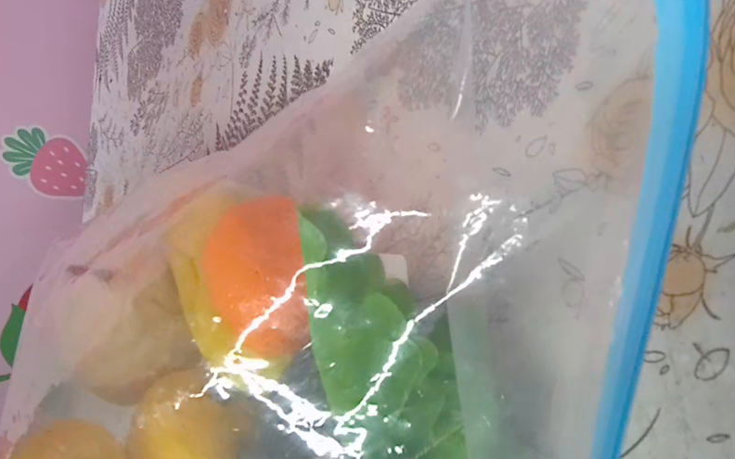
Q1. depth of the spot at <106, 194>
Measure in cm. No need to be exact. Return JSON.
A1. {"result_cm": 65}

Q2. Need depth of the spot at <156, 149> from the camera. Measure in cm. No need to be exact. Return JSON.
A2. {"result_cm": 53}

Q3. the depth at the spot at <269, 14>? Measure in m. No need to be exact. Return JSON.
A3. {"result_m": 0.36}

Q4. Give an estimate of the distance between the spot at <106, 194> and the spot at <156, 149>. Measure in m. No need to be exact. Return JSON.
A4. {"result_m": 0.16}

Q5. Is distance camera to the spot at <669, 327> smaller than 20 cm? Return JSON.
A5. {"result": true}

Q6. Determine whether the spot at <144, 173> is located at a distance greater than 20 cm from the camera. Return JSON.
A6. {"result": true}

